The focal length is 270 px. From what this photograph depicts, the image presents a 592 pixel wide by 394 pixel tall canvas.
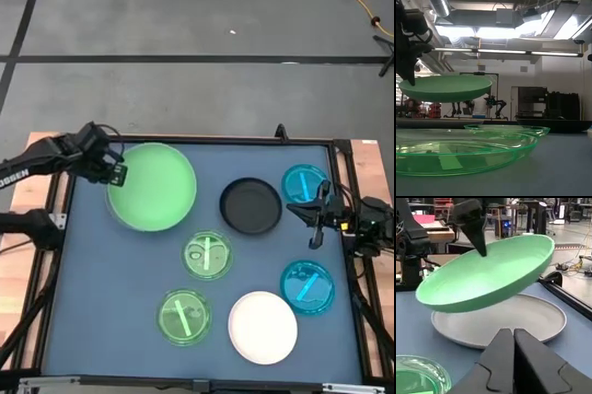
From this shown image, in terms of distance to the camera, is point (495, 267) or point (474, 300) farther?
point (495, 267)

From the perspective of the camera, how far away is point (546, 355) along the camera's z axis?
8.1 cm

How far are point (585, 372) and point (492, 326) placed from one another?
19.1 cm

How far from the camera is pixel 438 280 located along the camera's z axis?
534 millimetres

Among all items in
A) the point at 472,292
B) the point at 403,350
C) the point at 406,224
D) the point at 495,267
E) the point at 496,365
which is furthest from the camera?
the point at 406,224

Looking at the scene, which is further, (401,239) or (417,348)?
(401,239)

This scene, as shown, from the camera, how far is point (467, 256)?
1.896 feet

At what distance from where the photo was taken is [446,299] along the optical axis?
464 mm

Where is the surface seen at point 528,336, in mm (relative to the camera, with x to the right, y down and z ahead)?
(12, 15, 99)

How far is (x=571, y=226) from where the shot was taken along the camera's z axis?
5.349 m

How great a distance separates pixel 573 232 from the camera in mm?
5168

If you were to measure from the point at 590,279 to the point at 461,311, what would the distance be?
4007 millimetres

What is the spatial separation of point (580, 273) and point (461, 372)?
14.011 feet

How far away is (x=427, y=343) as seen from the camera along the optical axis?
1.483ft

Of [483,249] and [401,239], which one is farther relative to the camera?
[401,239]

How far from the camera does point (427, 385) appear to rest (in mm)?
349

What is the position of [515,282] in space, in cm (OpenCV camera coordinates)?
(2.9, -1.8, 36.1)

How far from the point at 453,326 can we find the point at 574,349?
0.722 feet

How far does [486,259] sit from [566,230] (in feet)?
16.534

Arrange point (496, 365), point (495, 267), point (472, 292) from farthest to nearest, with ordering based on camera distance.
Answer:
point (495, 267), point (472, 292), point (496, 365)

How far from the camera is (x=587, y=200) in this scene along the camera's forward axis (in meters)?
5.131

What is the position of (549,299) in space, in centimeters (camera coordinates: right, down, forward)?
(13.8, 1.0, 68.5)

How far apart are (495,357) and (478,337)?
1.296ft
